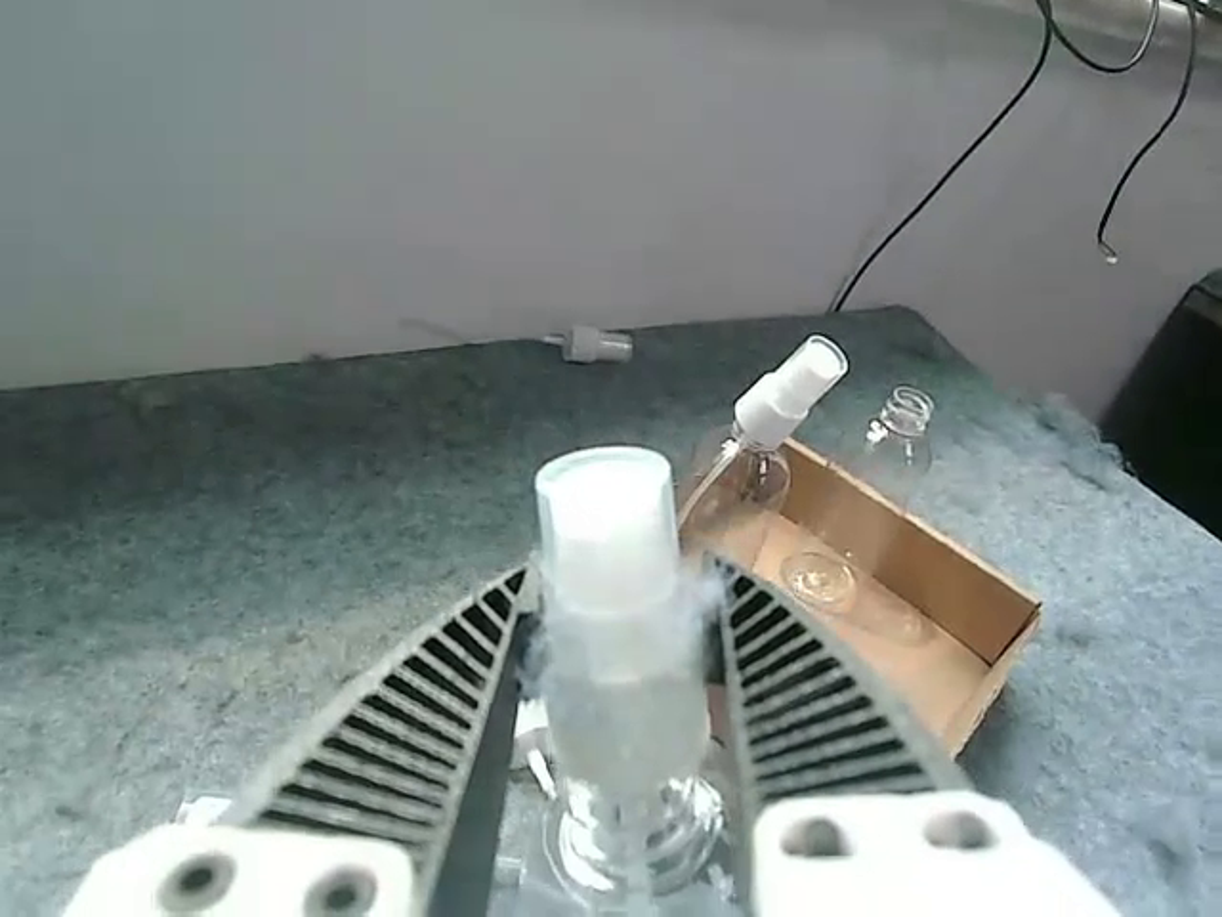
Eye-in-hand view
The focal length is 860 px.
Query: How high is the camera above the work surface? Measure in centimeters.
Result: ~27.3 cm
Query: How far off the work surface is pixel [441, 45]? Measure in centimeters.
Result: ~17.0 cm
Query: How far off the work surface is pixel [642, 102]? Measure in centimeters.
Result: ~15.0 cm
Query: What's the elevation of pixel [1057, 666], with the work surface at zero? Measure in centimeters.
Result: ~0.0 cm
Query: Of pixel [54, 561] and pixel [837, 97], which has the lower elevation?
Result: pixel [54, 561]
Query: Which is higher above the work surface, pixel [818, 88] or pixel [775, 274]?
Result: pixel [818, 88]
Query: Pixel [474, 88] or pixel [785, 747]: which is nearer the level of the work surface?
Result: pixel [474, 88]
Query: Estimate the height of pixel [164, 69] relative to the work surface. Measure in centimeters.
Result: ~15.0 cm
